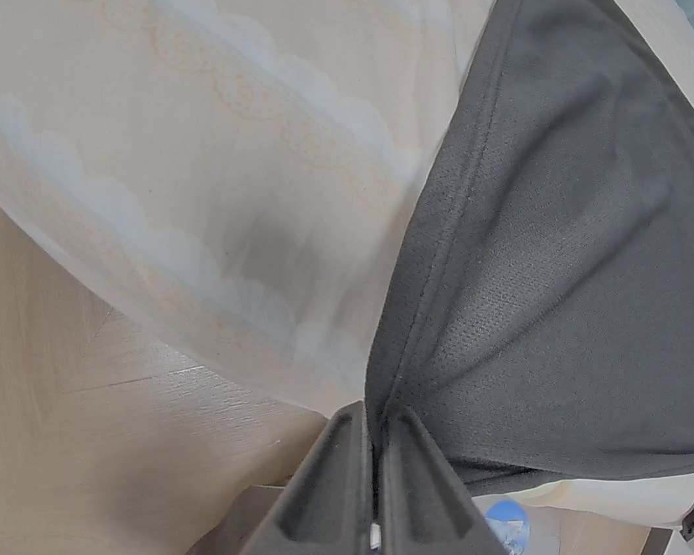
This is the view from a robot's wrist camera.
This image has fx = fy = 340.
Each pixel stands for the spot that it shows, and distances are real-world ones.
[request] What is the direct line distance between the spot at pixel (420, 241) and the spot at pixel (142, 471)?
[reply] 56.2 cm
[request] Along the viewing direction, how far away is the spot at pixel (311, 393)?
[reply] 13.8 cm
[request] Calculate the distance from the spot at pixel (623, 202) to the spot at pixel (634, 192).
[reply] 2.1 cm
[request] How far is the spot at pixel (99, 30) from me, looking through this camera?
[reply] 8.9 cm
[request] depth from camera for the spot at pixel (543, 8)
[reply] 16.2 cm
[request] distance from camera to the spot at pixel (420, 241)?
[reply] 11.8 cm
